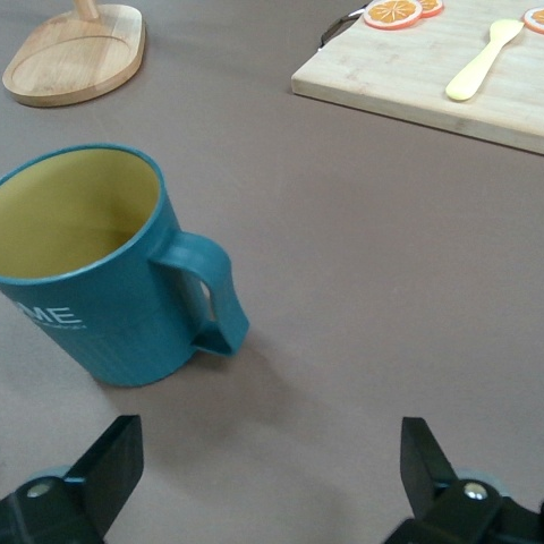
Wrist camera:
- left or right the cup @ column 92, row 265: left
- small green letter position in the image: not in this picture
